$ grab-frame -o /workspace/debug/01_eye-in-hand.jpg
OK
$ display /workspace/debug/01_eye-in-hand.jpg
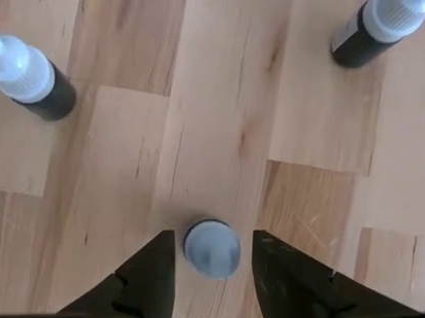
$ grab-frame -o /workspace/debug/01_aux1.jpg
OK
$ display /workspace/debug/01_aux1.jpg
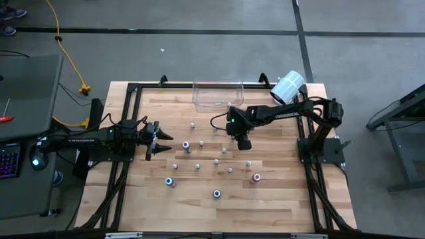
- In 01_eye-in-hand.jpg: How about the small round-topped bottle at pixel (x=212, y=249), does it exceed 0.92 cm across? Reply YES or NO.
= YES
